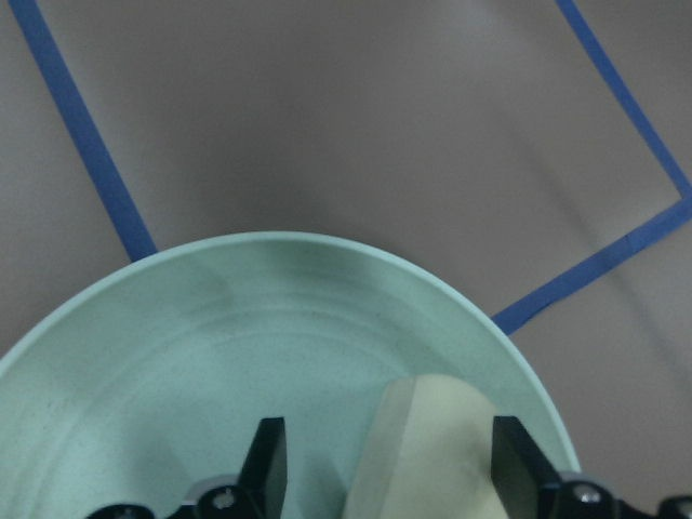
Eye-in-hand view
Required end-effector translation to the plate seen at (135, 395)? Answer: left by 83 millimeters, then up by 12 millimeters, then forward by 8 millimeters
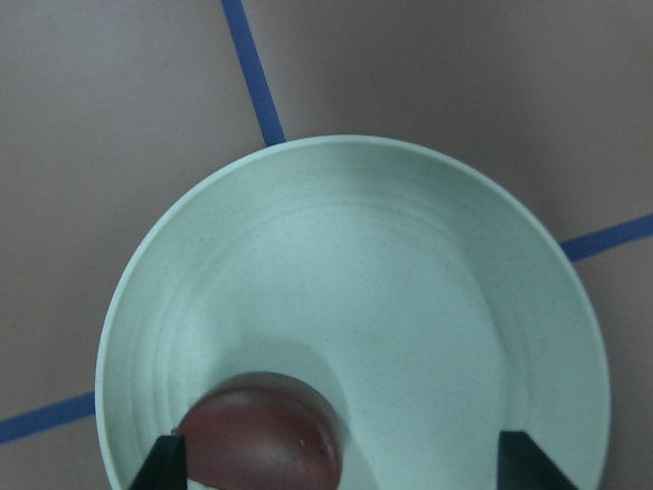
Required end-effector translation to the plate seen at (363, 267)? Answer: right by 17 millimeters, then up by 47 millimeters, then forward by 78 millimeters
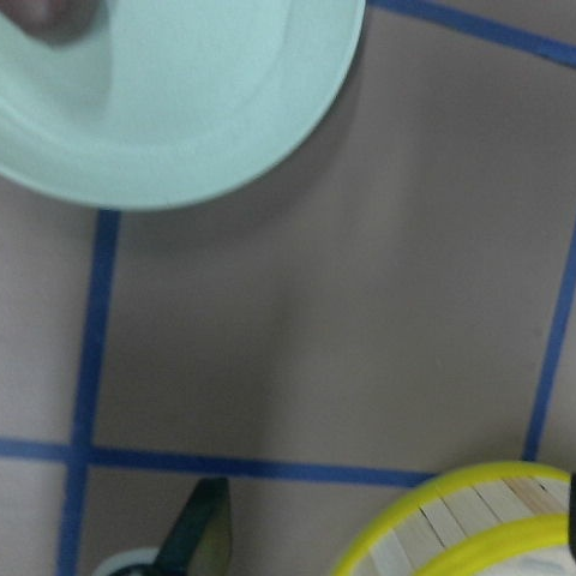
Required end-effector translation to the plate seen at (179, 99)? Answer: left by 90 millimeters, then up by 133 millimeters, then forward by 102 millimeters
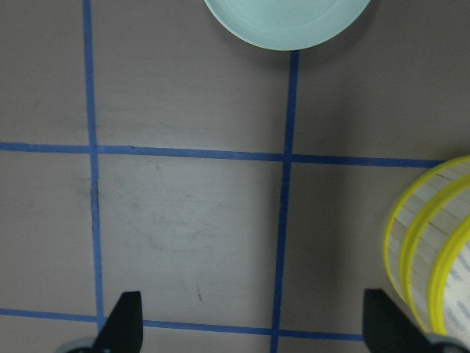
Required end-effector translation to the plate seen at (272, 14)? Answer: right by 44 millimeters, then up by 203 millimeters, then forward by 267 millimeters
